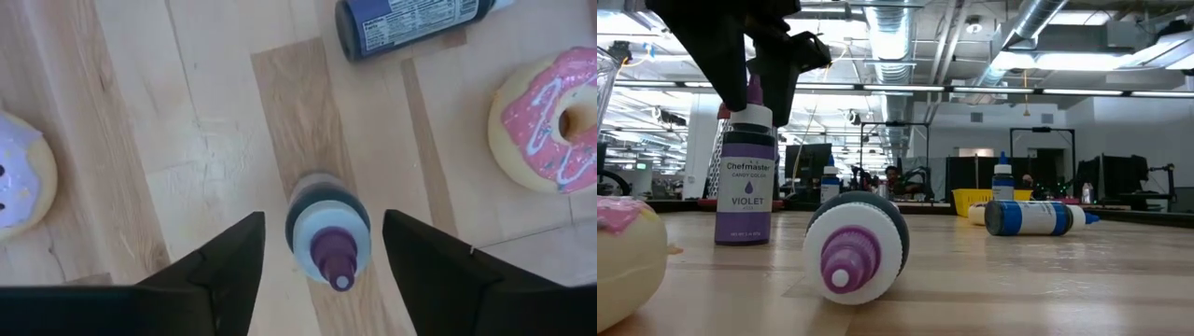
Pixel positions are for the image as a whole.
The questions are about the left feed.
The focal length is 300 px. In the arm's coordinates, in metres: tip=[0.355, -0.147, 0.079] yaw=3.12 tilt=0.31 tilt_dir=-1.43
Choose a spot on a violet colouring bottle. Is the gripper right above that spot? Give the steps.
Violet colouring bottle: pixel (325, 228)
Spot straight below the gripper: (328, 223)
Gap right in the picture ≈ -0.001 m
Gap up in the picture ≈ 0.000 m
Picture right, in the arm's axes = (cos(yaw), sin(yaw)) = (cos(3.12), sin(3.12)) = (-1.000, 0.022)
Picture up, in the arm's axes = (-sin(yaw), cos(yaw)) = (-0.022, -1.000)
Move = gap right · picture right + gap up · picture up = -0.001 · (-1.000, 0.022) + 0.000 · (-0.022, -1.000) = (0.001, 0.000) m
Target = tip + move = (0.355, -0.147) + (0.001, 0.000) = (0.356, -0.147) m
Distance to move = √(0.001² + 0.000²) = 0.001 m
Lined up (within 0.02 m)? 0.001 < 0.02, so yes
